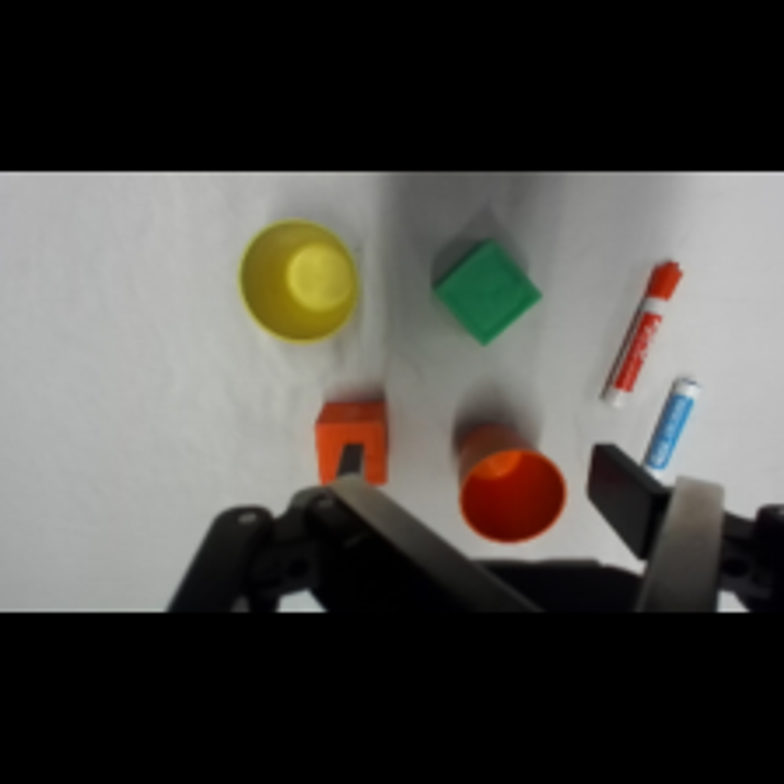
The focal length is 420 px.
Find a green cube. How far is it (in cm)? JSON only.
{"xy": [484, 288], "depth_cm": 30.7}
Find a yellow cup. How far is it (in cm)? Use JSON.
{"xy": [299, 281], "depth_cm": 35.3}
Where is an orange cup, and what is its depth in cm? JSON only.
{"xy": [509, 488], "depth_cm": 38.6}
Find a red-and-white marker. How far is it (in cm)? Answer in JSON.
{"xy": [642, 330], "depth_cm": 35.0}
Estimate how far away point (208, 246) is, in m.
0.35
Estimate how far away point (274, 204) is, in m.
0.34
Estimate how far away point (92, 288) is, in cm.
35.8
